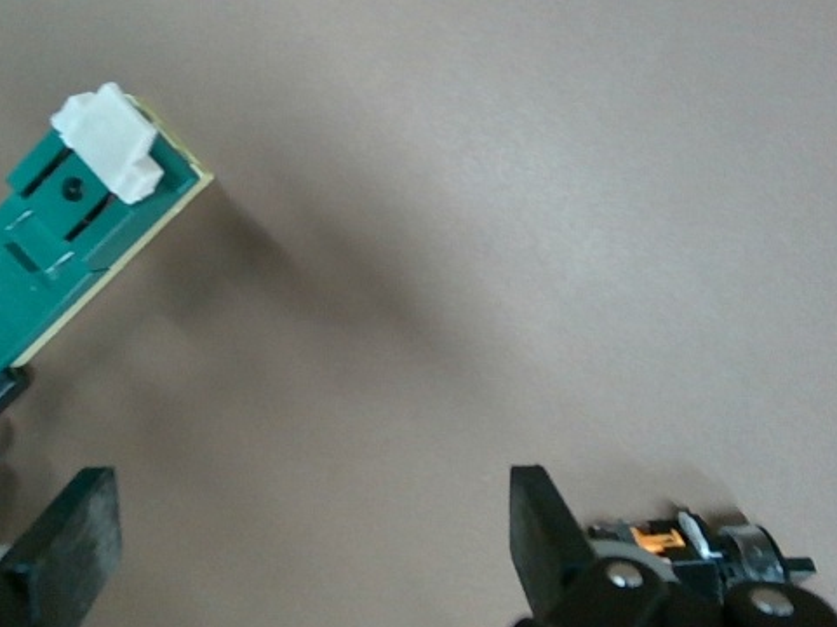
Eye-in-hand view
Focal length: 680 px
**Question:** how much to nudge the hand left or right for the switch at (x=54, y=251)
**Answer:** Left 0.099 metres.

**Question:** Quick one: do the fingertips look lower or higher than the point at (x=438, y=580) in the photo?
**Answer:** Higher.

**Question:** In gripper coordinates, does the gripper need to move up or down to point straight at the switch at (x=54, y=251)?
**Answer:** Up.

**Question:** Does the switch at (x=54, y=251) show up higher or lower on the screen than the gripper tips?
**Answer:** Higher.

